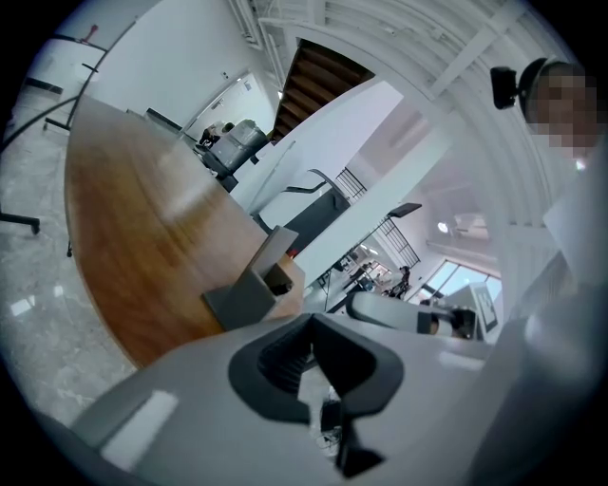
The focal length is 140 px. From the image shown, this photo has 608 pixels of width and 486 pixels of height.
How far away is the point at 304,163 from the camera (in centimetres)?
163.4

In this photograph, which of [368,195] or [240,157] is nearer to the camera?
[368,195]

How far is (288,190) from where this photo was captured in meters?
1.445

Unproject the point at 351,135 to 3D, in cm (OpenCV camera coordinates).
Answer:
(71.5, -173.5, 193.2)

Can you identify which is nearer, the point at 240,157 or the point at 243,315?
the point at 243,315

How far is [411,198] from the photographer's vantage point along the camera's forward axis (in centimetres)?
544.0

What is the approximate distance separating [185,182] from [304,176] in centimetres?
126.1

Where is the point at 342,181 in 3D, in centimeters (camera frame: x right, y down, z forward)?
(167.6, -285.6, 626.8)

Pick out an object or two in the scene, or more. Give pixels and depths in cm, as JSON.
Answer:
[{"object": "dark pen", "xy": [277, 287], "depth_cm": 16.3}, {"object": "pen holder", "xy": [249, 287], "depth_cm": 16.5}]

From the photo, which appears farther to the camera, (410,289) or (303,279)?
(410,289)

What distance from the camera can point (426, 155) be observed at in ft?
2.802

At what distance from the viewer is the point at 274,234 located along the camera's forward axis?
16.0 centimetres

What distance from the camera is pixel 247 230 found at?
495 mm

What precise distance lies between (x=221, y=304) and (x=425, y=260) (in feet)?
28.718

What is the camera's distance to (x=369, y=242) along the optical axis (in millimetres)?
6627

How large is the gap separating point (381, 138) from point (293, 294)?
598.9 cm

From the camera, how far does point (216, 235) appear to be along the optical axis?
31.7cm

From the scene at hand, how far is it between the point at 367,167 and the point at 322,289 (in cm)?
556.4
